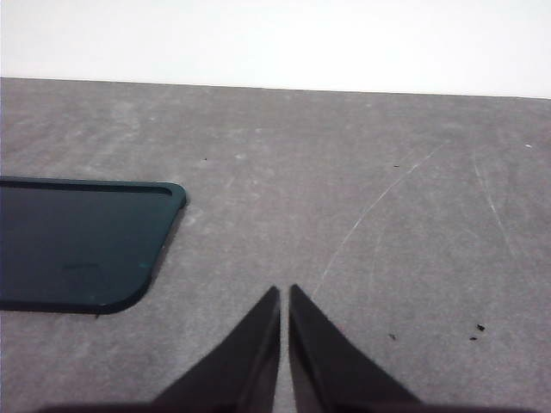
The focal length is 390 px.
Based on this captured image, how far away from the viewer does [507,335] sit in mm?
258

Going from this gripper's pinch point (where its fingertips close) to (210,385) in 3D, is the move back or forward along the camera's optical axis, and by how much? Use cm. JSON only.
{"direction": "back", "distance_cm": 5.2}

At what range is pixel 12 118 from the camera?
1.761 ft

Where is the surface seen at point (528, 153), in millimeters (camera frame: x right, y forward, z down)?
(317, 503, -67)

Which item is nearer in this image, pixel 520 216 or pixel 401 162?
pixel 520 216

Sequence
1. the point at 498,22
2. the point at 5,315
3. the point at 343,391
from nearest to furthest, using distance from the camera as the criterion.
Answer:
1. the point at 343,391
2. the point at 5,315
3. the point at 498,22

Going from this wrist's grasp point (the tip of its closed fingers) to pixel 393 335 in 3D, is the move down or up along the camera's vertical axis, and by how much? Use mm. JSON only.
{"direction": "down", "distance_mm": 56}

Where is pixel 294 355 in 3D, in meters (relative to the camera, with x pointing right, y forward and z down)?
(0.003, 0.108, 0.042)

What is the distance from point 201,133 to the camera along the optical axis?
51.8 cm

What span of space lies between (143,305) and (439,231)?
0.841 feet

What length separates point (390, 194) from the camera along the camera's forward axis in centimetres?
40.6

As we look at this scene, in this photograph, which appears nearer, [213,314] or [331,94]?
[213,314]

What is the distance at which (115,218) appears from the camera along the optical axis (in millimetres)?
347

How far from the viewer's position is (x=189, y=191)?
395 millimetres

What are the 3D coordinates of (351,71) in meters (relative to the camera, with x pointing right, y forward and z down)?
(0.120, 0.675, -0.232)

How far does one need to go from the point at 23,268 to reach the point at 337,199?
27.5 centimetres

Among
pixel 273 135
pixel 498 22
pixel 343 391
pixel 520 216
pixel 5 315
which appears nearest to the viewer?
pixel 343 391

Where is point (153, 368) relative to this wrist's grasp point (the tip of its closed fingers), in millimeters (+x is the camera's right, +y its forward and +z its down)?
(-76, 105, 66)

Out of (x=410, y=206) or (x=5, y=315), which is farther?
(x=410, y=206)

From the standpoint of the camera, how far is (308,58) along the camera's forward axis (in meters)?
0.665

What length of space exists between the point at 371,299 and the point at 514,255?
14.1cm

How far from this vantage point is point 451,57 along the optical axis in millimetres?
659

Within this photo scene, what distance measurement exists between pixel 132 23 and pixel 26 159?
0.323 metres

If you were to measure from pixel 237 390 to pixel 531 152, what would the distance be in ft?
1.826

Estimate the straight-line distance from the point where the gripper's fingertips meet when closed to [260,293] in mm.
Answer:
162

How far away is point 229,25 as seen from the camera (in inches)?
25.18

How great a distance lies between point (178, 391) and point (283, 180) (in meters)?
0.359
